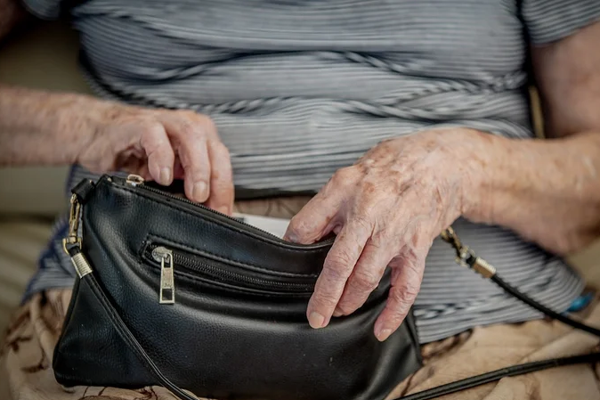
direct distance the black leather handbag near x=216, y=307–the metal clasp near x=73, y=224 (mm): 104
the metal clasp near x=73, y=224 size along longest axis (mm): 38
